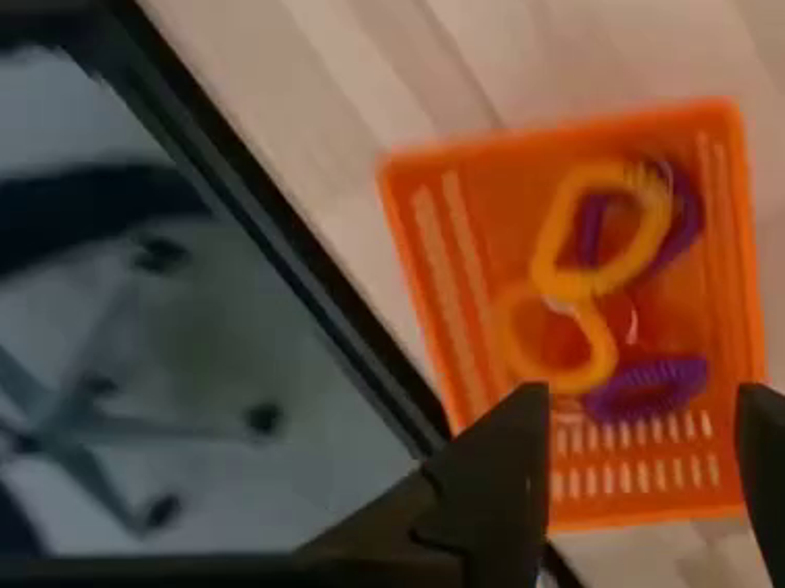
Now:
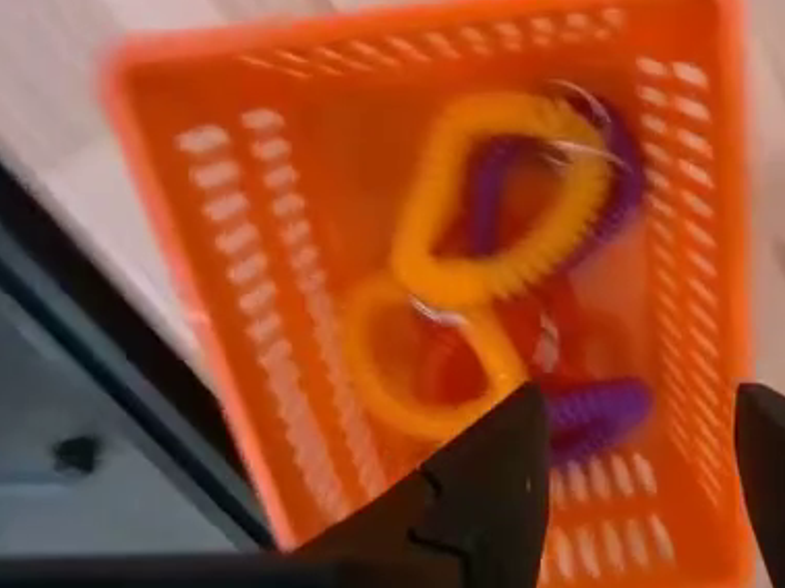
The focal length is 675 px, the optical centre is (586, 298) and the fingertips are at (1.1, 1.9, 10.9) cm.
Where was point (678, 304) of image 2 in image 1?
[723, 303]
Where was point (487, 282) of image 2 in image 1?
[591, 286]
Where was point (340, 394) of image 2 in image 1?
[493, 356]
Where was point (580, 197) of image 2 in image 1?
[653, 230]
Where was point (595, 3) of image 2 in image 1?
[656, 118]
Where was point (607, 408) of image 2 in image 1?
[676, 376]
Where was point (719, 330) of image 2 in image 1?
[744, 328]
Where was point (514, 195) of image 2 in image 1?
[611, 227]
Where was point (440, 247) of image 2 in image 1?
[560, 262]
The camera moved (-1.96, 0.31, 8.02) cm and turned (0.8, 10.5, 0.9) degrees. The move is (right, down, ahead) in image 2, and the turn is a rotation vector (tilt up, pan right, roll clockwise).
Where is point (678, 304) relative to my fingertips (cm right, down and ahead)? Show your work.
Same point in image 1: (723, 303)
Lens distortion: small
With the camera's turn undone = (723, 303) rotated by (-0.8, -10.5, -0.9) degrees = (598, 311)
Shift in x = 598 - 678 = -80 px
Pixels from centre = 598 - 586 = 12 px
Depth = (focal length * move right - pixels from centre * move ahead) / shift = (675 * (-1.96) - 12 * 8.02) / (-80) = (-1323 - 96.24) / (-80) = -1419.24 / (-80) = 17.7 cm
Right of the camera = (x - centre x) * depth / focal length = (678 - 586) * 17.7 / 675 = 2.4 cm
Down from the camera = (y - centre y) * depth / focal length = (304 - 298) * 17.7 / 675 = 0.2 cm
From the fingertips = (right, down, depth) - fingertips = (2.4, 0.2, 17.7) - (1.1, 1.9, 10.9) = (1.3, -1.7, 6.8) cm
Is that point where the fingertips would close? no
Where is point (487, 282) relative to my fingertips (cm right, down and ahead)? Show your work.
Same point in image 1: (591, 286)
Lens distortion: small
With the camera's turn undone = (591, 286) rotated by (-0.8, -10.5, -0.9) degrees = (466, 296)
Shift in x = 466 - 487 = -21 px
Pixels from centre = 466 - 586 = -120 px
Depth = (focal length * move right - pixels from centre * move ahead) / shift = (675 * (-1.96) - (-120) * 8.02) / (-21) = (-1323 - (-962.4)) / (-21) = -360.6 / (-21) = 17.2 cm
Right of the camera = (x - centre x) * depth / focal length = (487 - 586) * 17.2 / 675 = -2.5 cm
Down from the camera = (y - centre y) * depth / focal length = (282 - 298) * 17.2 / 675 = -0.4 cm
From the fingertips = (right, down, depth) - fingertips = (-2.5, -0.4, 17.2) - (1.1, 1.9, 10.9) = (-3.6, -2.3, 6.3) cm
Is that point where the fingertips would close? no
